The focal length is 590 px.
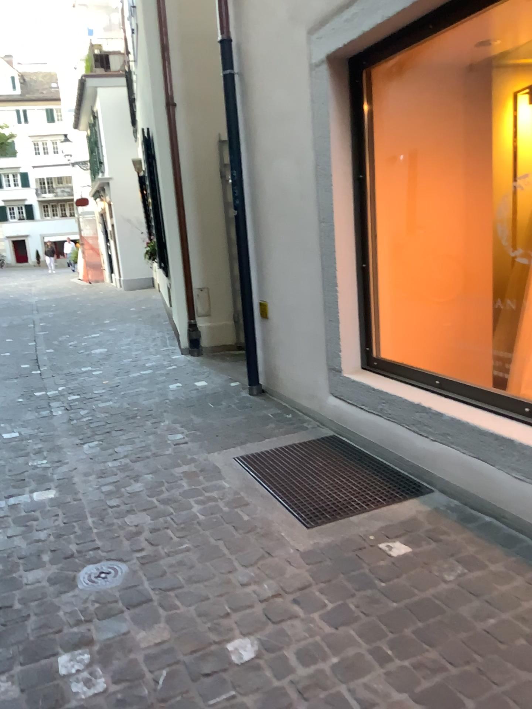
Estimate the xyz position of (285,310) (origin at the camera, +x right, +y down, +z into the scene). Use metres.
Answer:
(0.14, -0.24, 3.94)

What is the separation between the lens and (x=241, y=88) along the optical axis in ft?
13.6

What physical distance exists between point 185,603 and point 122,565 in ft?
1.24

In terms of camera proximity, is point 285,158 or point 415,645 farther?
point 285,158

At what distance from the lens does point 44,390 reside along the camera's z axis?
16.4 ft

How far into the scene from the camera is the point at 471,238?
3.56 meters

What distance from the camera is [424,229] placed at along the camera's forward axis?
3.41 meters

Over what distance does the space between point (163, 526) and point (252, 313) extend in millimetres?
2134

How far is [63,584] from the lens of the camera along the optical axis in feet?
7.04

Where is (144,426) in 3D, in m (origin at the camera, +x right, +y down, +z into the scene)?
(-0.81, 0.53, 3.94)

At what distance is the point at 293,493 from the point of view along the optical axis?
9.12ft

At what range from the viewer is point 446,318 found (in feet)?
11.7

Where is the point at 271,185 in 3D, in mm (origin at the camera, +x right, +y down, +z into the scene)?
(44, -1054, 3850)

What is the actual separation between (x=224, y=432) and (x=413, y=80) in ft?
7.60

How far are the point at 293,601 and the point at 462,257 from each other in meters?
2.38

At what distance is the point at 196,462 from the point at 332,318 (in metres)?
1.12

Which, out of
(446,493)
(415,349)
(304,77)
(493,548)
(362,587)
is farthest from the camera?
(415,349)

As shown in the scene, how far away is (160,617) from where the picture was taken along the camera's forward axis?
6.34ft

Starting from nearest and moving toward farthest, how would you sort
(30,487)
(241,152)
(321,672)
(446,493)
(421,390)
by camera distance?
(321,672), (446,493), (421,390), (30,487), (241,152)

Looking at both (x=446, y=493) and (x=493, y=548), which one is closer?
(x=493, y=548)

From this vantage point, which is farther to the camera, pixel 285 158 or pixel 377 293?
pixel 285 158

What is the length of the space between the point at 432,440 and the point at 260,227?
206 centimetres

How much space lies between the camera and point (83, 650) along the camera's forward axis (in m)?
1.79
